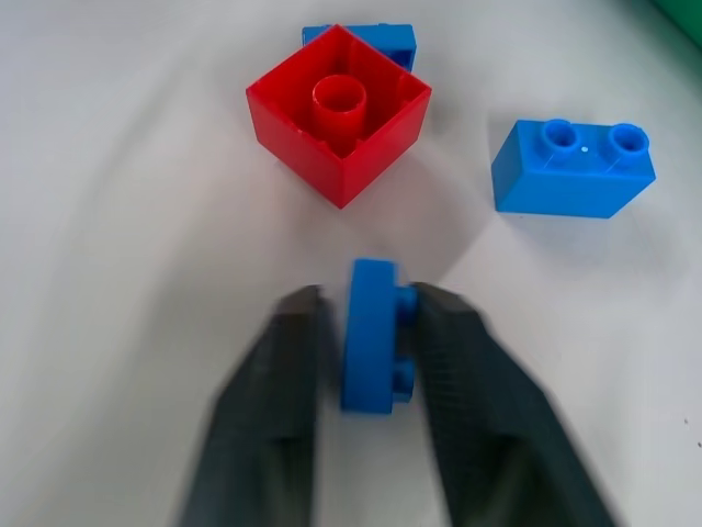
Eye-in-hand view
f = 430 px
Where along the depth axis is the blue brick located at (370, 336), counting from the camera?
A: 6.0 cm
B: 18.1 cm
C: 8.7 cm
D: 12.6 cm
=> C
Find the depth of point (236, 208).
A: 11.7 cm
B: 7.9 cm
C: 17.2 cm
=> A
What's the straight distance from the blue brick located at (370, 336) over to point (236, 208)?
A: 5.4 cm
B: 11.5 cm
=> A
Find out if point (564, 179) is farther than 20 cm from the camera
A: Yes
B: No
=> B
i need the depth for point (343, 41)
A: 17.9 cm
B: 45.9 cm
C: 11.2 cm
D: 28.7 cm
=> C
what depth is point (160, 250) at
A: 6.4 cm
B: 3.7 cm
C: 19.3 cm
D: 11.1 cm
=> D
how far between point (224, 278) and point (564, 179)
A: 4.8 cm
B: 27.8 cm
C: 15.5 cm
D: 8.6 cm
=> D
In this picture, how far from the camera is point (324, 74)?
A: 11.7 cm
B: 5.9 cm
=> A
